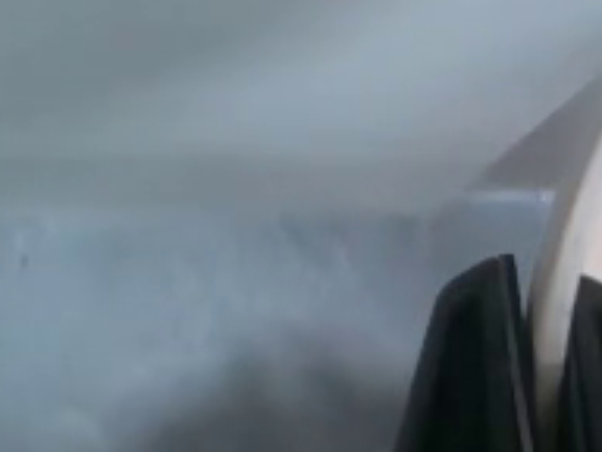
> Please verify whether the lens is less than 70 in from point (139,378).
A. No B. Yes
B
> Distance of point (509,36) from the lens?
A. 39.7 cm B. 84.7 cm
A
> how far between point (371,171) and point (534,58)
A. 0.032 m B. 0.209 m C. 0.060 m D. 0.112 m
B
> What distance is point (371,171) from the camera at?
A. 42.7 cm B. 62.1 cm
B
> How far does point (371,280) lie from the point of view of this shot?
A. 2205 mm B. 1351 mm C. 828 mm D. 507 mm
C
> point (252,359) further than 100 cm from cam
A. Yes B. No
B
